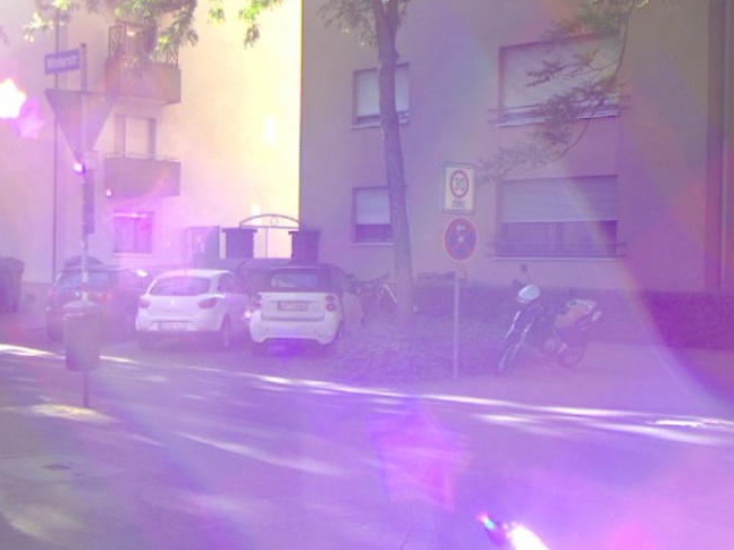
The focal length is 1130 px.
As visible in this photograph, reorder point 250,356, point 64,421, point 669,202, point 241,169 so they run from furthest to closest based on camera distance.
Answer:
point 241,169 > point 669,202 > point 250,356 > point 64,421

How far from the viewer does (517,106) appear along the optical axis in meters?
25.7

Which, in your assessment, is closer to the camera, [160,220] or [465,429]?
[465,429]

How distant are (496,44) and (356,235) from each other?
5811mm

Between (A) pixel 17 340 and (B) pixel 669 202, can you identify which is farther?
(B) pixel 669 202

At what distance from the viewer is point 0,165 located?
34456 millimetres

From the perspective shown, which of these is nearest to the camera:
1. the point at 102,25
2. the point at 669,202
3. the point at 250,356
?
the point at 250,356

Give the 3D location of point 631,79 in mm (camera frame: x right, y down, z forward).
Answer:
(5210, -3806, 23791)

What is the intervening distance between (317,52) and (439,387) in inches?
643

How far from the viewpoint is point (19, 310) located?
28.9 m

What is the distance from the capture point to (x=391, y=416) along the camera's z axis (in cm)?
1105

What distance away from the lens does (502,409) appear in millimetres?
11995

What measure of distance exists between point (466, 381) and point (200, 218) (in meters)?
21.9

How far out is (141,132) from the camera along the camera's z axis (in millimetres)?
34182

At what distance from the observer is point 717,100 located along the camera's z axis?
74.8 feet

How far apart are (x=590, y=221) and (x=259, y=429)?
654 inches

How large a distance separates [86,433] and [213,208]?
27.8 metres

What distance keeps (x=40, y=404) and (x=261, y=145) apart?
27844mm

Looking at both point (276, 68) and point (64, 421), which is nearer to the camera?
point (64, 421)

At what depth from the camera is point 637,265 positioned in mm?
23770

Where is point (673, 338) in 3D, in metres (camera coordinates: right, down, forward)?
(5.15, 1.05, 20.48)

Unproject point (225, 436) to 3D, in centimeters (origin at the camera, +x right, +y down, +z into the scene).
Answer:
(-117, 126, 912)

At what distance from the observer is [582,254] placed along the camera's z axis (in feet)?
80.4
